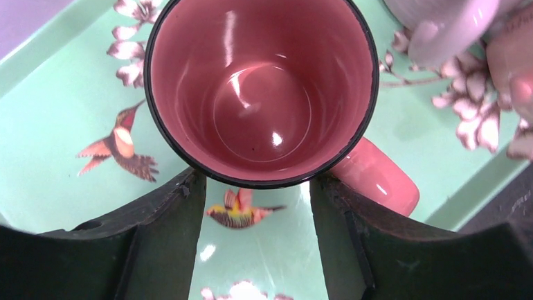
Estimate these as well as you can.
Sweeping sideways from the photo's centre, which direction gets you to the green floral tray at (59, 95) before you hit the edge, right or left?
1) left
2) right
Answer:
1
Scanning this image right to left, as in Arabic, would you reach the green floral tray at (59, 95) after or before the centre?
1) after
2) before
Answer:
1
